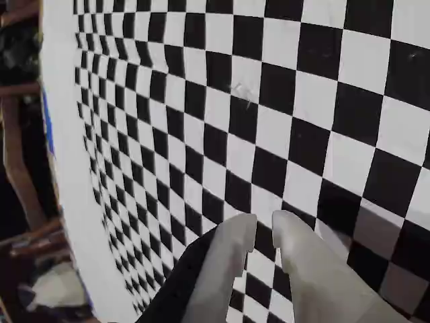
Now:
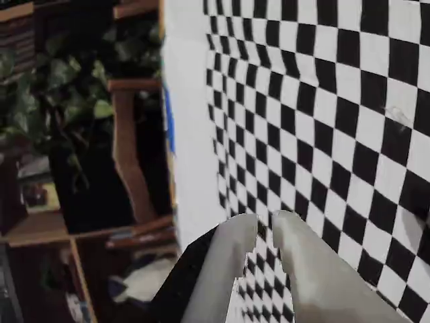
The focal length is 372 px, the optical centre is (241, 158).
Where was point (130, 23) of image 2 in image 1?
[17, 29]
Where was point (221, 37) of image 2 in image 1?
[87, 34]
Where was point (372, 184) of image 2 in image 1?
[224, 165]
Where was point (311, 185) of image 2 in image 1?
[169, 172]
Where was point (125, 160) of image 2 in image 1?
[14, 166]
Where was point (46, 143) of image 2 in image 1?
out of view
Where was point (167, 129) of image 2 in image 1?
[47, 131]
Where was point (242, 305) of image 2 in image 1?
[133, 299]
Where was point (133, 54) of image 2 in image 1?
[18, 60]
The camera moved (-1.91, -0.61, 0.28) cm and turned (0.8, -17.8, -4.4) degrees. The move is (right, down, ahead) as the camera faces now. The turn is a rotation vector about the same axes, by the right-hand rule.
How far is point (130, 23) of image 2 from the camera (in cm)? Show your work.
In image 1: (17, 29)
Lens distortion: too large to triangulate
Estimated depth ≈ 95.4 cm
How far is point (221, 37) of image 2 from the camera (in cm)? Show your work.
In image 1: (87, 34)
Lens distortion: too large to triangulate
Estimated depth ≈ 34.5 cm
